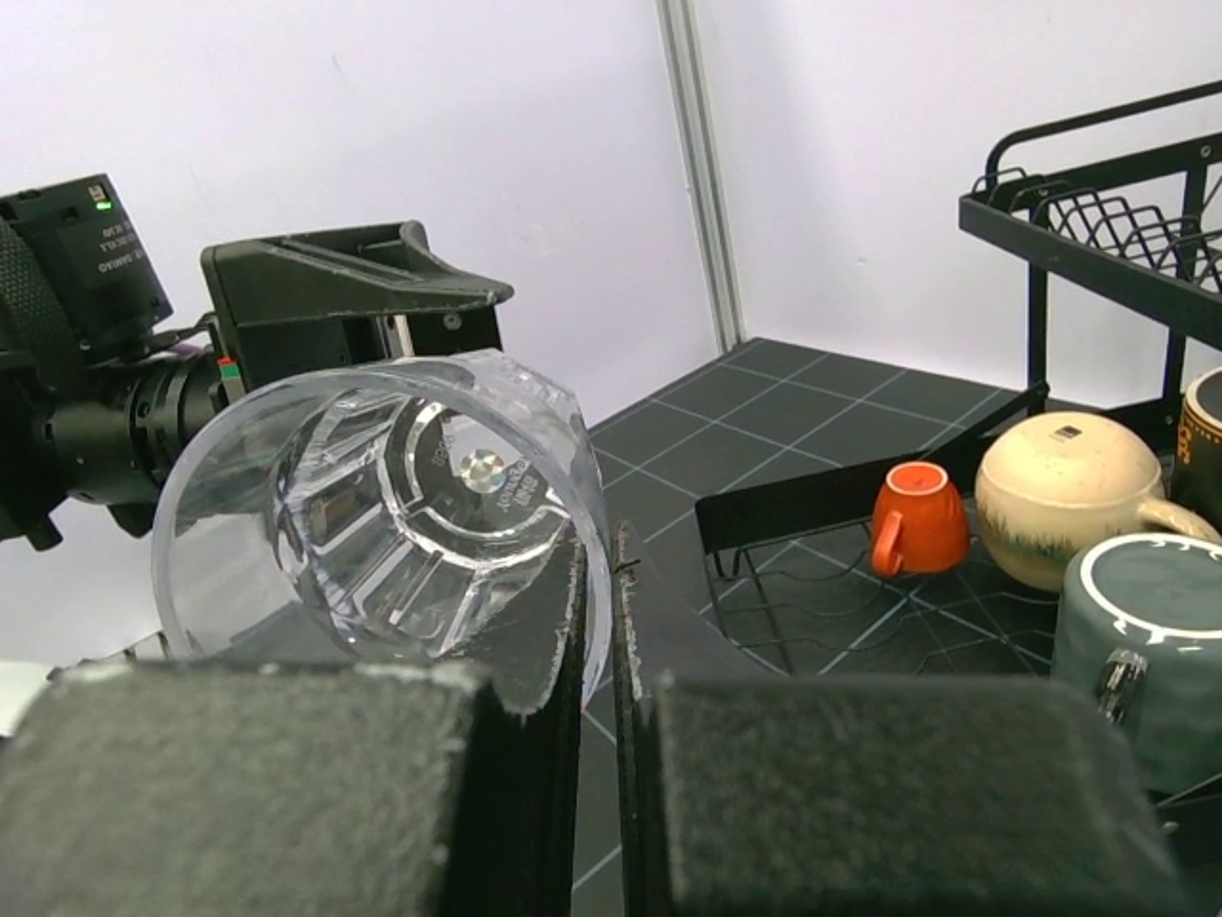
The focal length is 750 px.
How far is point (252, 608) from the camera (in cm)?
15.3
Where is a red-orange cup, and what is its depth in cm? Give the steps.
Position in the image: (919, 535)
Opposite edges: (920, 463), (920, 572)
Size in the image = 572 - 463 = 109 px
Actual size: about 7.2 cm
Depth = focal length * actual size / size in the image = 750 * 7.2 / 109 = 49.5 cm
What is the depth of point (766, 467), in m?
0.698
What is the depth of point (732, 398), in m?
0.836
